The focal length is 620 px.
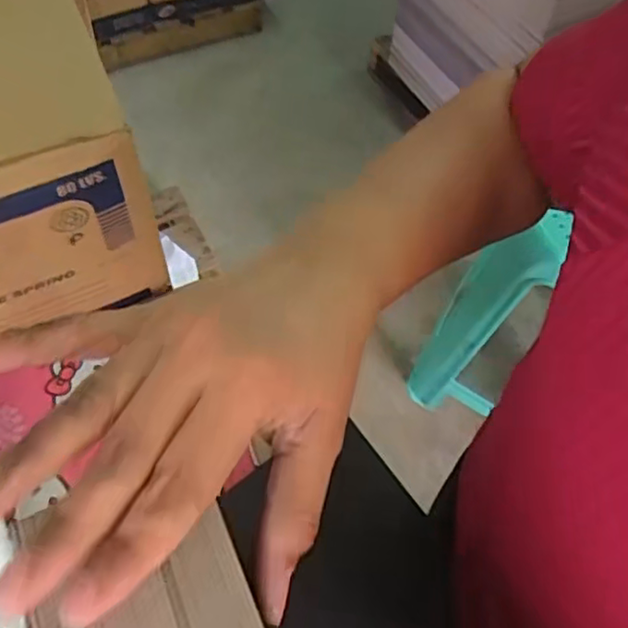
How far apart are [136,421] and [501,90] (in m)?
0.27

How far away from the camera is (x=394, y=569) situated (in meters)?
0.59

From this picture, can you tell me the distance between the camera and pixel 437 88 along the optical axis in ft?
5.38

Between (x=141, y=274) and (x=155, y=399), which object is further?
(x=141, y=274)

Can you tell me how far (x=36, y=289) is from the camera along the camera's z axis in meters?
0.60

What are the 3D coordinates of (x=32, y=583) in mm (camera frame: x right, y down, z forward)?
(-78, 72, 185)

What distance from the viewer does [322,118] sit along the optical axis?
190.2cm

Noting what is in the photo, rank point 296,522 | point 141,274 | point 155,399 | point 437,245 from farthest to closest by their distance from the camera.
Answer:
point 141,274, point 437,245, point 296,522, point 155,399

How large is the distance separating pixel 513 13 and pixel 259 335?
4.881ft

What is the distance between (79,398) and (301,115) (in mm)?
1825

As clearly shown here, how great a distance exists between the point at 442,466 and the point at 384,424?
5.88 inches

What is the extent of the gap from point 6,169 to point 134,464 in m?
0.37

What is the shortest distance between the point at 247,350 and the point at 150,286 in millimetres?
527

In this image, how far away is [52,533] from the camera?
190 millimetres

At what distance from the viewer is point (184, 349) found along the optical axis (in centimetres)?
20.7

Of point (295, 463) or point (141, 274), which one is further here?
point (141, 274)

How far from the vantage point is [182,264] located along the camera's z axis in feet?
3.77

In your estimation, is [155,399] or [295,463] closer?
[155,399]

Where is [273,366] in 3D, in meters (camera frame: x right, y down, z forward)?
(-0.014, 0.016, 0.213)

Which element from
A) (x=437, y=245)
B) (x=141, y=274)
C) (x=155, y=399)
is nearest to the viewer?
(x=155, y=399)

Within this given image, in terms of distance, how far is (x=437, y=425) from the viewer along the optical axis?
1.41m

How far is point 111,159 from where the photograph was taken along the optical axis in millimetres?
508

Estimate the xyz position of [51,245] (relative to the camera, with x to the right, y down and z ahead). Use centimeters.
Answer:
(-24.1, -6.5, 56.2)
